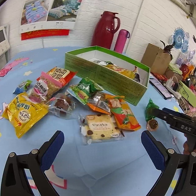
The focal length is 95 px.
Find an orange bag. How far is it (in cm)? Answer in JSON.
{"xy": [123, 114], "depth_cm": 19.5}
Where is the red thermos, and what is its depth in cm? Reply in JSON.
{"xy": [106, 29], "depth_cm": 44.3}
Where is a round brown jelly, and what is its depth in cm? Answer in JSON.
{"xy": [152, 124], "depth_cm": 22.0}
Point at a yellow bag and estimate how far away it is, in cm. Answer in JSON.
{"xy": [23, 112], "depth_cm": 12.6}
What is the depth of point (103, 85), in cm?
27.7
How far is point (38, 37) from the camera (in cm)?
41.1
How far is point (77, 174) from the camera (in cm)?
12.2
